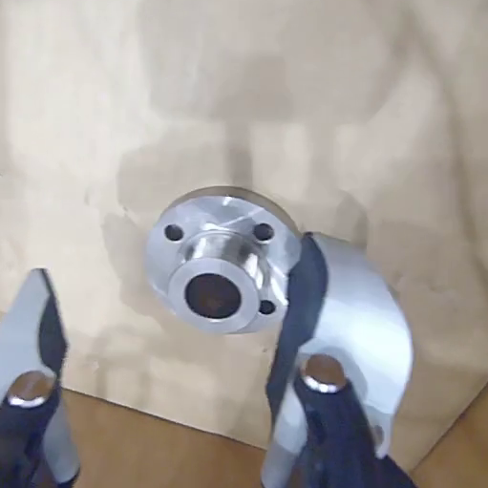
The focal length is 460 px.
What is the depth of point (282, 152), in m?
0.14
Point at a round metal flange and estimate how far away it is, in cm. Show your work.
Pixel: (222, 254)
Edge pixels: (202, 329), (238, 188)
Span in pixels = sqrt((238 - 202)^2 + (329 - 188)^2) = 146 px
True span: about 5.0 cm
Depth = focal length * true span / span in pixels = 460 * 5.0 / 146 = 15.8 cm
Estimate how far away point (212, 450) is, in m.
0.21
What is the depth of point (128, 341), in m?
0.20
